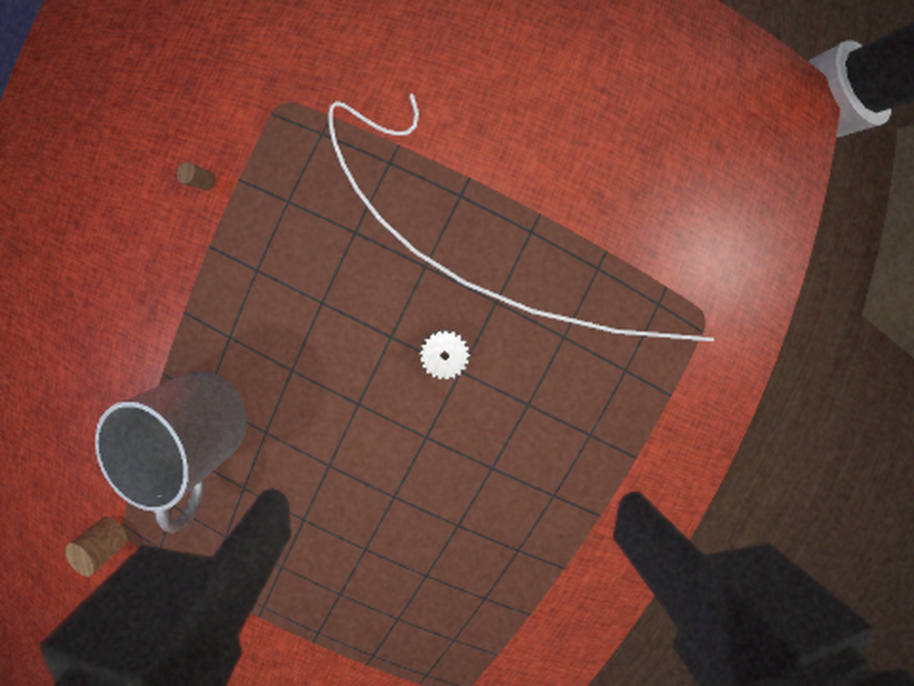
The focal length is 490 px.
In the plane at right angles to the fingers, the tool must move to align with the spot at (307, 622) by 0.119 meters to the left and 0.248 meters down.
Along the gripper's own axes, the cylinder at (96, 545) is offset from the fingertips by 0.313 meters to the left, 0.166 meters down and 0.216 meters forward.
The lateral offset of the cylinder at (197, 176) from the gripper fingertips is 0.176 meters to the left.
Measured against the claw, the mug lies left.
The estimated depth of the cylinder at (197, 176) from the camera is 0.323 meters.
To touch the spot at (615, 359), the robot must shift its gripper 0.140 meters to the right, 0.010 meters up and 0.238 meters forward.
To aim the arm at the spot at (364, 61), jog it 0.054 meters to the left and 0.241 meters up.
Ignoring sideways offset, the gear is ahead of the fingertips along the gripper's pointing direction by 0.226 meters.
